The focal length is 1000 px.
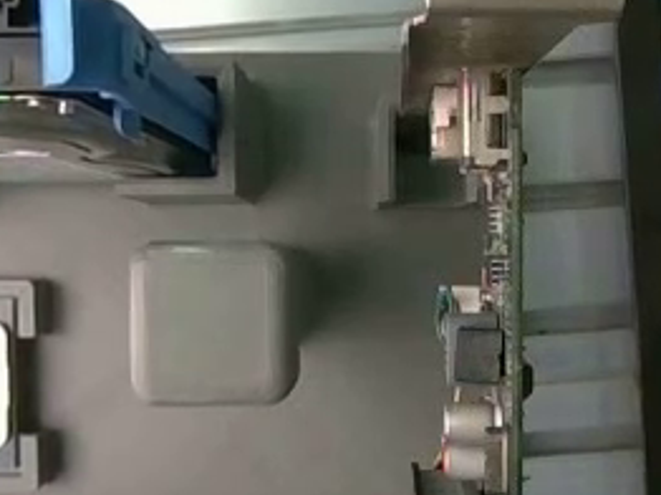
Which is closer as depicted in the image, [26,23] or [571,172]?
[26,23]

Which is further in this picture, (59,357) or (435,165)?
(59,357)

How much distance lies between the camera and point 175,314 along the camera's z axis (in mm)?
178

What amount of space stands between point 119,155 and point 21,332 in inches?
3.98

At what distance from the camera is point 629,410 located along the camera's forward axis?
31.6 centimetres

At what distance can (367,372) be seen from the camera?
1.038ft

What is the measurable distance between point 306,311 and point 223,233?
36 millimetres

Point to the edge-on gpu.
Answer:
(473,349)

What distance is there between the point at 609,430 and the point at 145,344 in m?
0.190

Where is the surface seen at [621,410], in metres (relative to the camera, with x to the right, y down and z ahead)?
(0.095, 0.053, 0.316)

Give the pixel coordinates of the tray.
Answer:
[109,448]

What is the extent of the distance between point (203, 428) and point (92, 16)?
0.595 ft

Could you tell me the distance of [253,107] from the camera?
0.307 meters

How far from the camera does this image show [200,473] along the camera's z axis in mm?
319

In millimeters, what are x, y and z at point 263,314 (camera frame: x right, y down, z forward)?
(-12, 12, 177)

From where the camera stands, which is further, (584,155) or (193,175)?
(584,155)

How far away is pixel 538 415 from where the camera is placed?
1.046 ft

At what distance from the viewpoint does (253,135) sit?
30.6cm

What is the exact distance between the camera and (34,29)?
16.9 centimetres
